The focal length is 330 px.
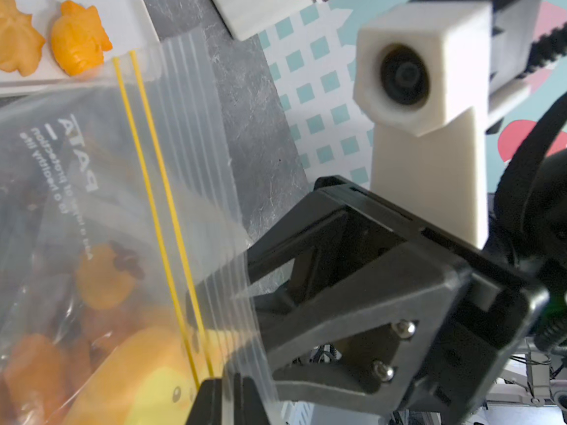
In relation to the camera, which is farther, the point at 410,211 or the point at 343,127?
the point at 343,127

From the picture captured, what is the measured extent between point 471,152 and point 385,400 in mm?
91

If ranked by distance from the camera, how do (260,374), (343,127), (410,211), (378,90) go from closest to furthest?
(260,374), (378,90), (410,211), (343,127)

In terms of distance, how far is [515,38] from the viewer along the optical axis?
111 millimetres

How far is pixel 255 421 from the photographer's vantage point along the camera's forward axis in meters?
0.075

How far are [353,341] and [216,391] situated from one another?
0.214ft

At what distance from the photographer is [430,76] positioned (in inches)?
4.19

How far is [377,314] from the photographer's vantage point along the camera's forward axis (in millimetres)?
116

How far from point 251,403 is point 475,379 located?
0.091m

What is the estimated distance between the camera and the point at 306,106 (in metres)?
0.662

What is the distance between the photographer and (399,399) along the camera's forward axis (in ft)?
0.457

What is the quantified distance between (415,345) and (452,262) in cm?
3.0

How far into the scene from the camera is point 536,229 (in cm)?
16.5

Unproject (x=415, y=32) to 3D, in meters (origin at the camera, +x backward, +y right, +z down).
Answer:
(-0.103, 0.036, -0.048)

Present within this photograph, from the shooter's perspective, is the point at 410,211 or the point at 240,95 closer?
the point at 410,211

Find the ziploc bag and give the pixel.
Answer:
(64, 169)

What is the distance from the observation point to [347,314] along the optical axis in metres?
0.114

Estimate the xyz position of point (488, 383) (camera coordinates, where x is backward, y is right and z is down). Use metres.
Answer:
(-0.134, 0.071, 0.058)
